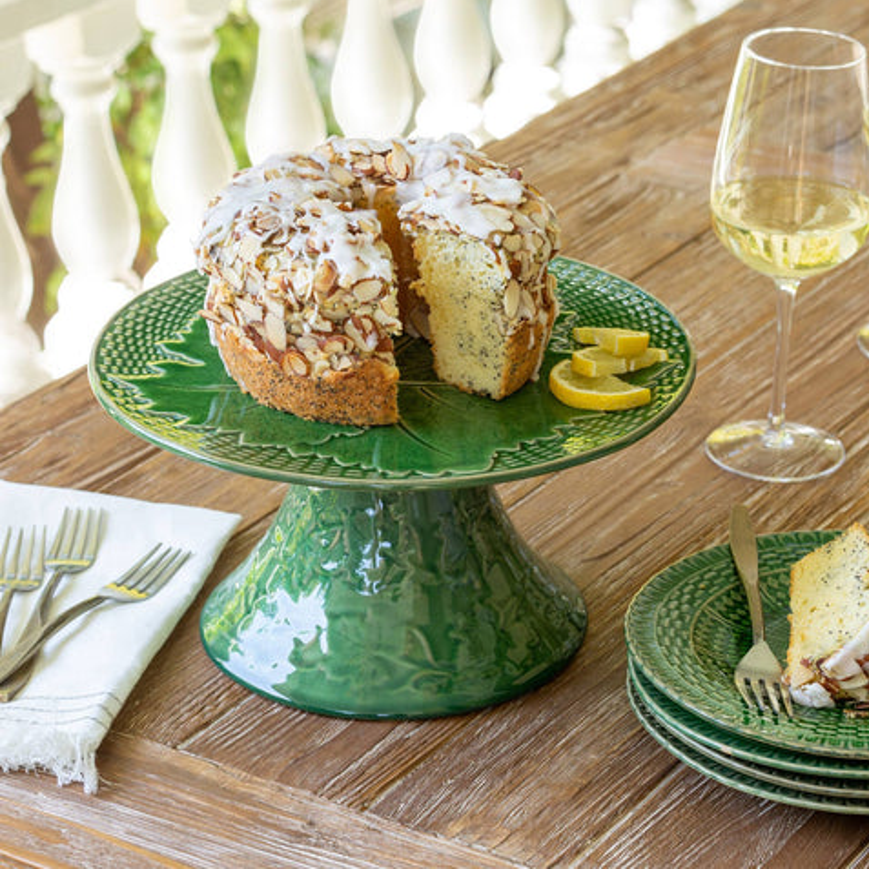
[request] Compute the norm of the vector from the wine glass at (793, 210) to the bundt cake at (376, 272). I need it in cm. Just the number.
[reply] 28.3
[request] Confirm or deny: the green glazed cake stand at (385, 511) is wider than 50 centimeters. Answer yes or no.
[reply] no
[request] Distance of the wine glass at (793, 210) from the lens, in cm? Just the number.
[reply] 145.0
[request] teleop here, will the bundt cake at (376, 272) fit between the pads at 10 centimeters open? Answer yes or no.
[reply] no
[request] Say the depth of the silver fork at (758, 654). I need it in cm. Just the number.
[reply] 128.5
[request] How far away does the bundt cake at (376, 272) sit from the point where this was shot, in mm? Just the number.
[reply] 1281
